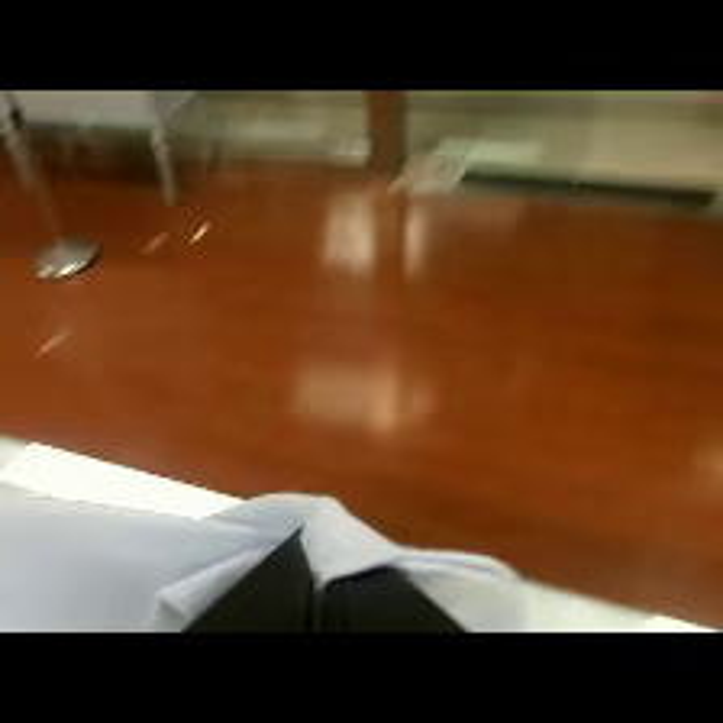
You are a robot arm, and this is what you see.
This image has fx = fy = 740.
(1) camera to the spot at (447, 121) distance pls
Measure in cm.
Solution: 100.0
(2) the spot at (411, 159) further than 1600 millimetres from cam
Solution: no
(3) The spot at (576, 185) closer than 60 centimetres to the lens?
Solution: no
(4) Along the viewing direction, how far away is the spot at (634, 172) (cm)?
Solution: 88.8
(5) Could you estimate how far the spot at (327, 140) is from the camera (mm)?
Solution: 1055
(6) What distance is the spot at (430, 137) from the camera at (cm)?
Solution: 101.6
